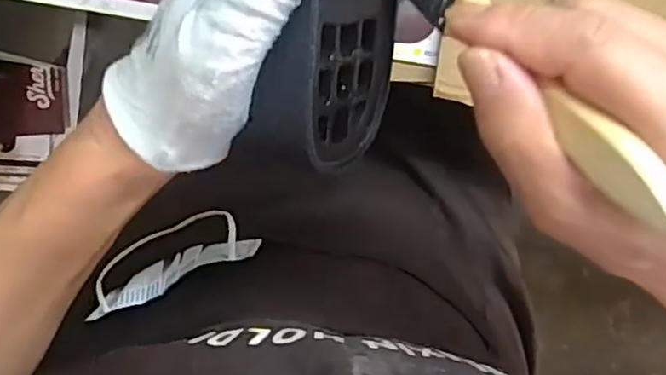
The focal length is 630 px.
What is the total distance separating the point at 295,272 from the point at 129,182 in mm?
134

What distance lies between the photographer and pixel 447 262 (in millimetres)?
414

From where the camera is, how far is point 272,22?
0.188 metres

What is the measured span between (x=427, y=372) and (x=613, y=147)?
0.104 m

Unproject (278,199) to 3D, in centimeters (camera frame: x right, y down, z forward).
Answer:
(-3.2, 0.6, 39.0)

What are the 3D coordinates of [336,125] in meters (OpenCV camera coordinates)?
(0.002, -0.023, 0.233)

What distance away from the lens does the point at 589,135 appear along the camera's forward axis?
16.5cm

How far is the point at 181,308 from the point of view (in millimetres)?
336

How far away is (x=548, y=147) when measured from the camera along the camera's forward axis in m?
0.174

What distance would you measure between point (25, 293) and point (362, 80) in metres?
0.159

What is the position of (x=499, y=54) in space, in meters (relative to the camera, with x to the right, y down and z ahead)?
(0.047, -0.037, 0.170)

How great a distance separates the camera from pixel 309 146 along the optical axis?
0.214 meters

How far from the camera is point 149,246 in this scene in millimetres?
373

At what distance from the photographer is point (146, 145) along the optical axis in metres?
0.223

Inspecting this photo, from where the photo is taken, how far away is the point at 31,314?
0.908ft
